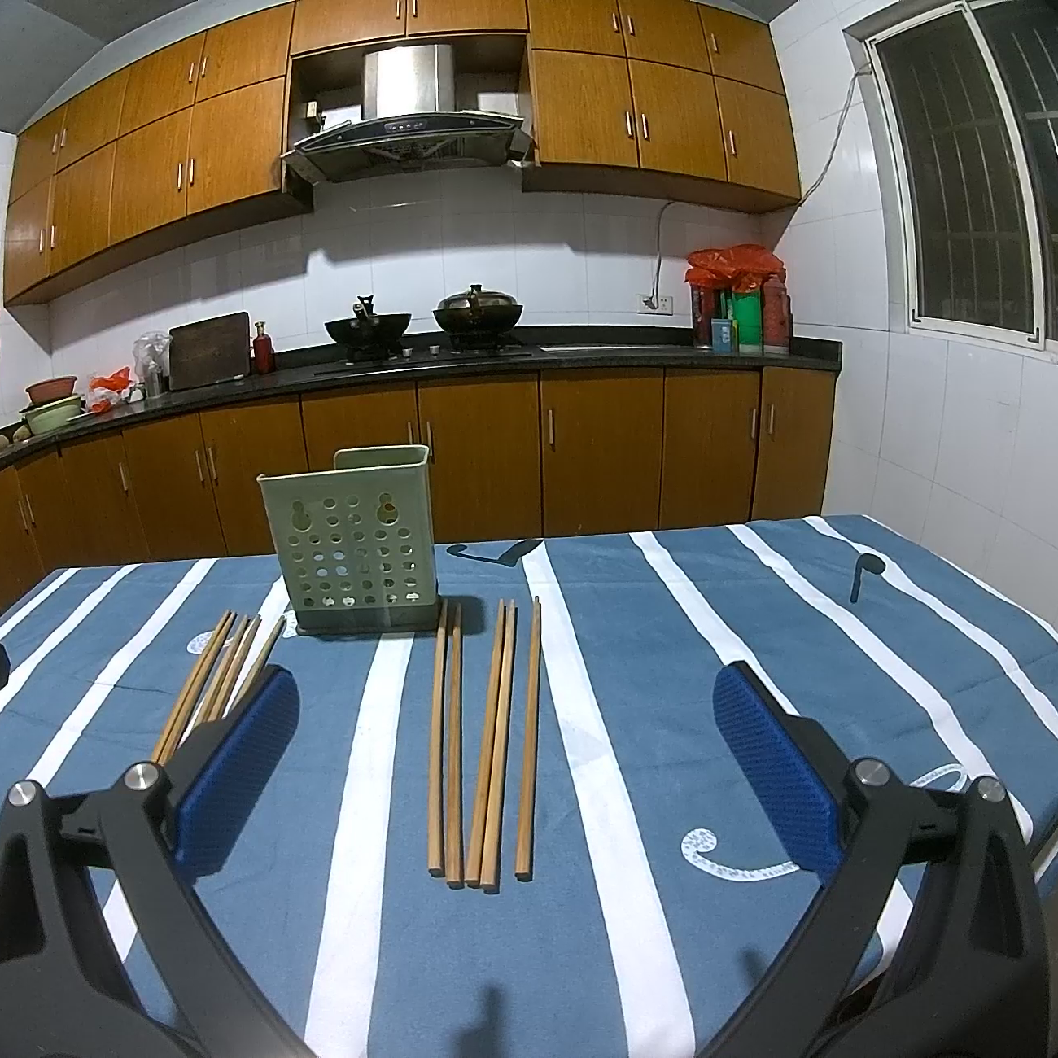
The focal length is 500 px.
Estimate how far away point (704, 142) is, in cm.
140.0
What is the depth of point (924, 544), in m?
1.22
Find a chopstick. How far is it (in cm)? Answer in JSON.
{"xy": [532, 684], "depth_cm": 34.3}
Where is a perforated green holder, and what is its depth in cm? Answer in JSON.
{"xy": [351, 531], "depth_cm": 37.9}
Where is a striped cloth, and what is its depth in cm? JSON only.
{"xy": [663, 898], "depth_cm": 18.5}
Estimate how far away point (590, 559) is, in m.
0.54
